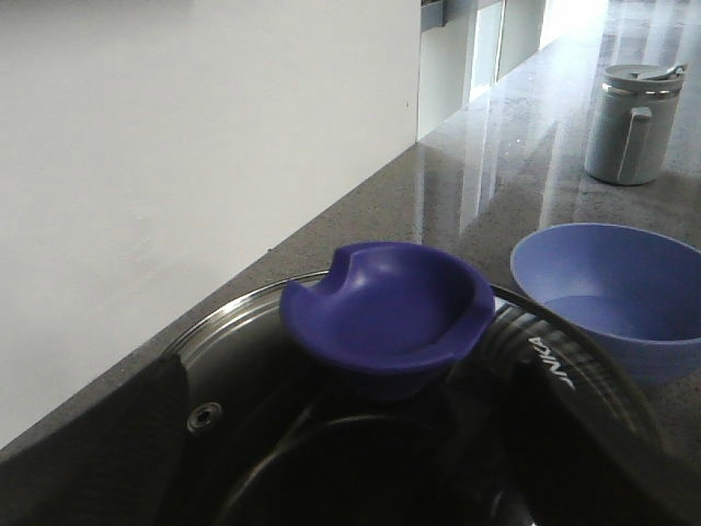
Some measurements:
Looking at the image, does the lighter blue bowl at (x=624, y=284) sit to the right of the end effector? Yep
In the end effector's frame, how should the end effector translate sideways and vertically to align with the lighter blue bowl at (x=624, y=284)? 229 millimeters right; 118 millimeters down
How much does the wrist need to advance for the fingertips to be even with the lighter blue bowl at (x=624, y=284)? 305 millimeters
